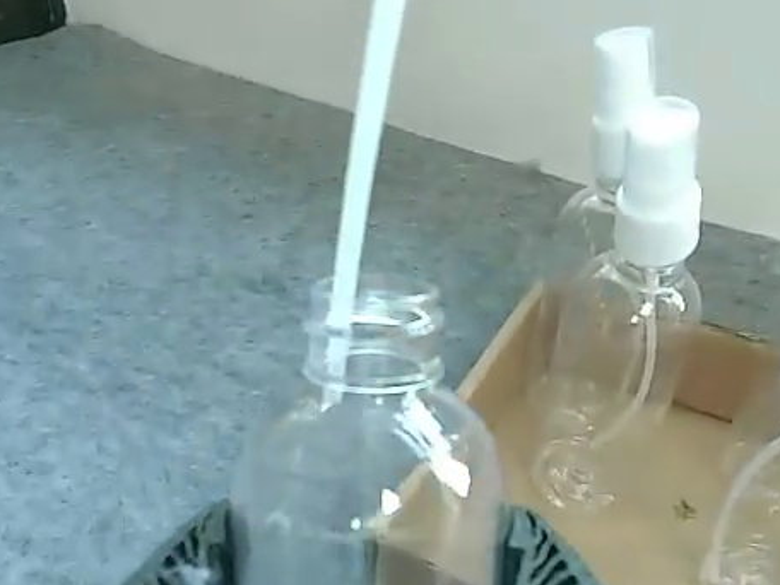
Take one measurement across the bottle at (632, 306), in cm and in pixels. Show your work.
True size: about 3.9 cm
Opposite edges: (572, 285), (693, 328)
Apparent size = sqrt((693 - 572)^2 + (328 - 285)^2) = 128 px
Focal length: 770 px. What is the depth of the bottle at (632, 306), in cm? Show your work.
Depth = focal length * true size / apparent size = 770 * 3.9 / 128 = 23.5 cm
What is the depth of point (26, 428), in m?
0.30
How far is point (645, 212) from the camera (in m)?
0.20
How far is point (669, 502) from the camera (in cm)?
28.3
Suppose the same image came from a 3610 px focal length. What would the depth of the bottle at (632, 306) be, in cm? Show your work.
Depth = focal length * true size / apparent size = 3610 * 3.9 / 128 = 110.0 cm
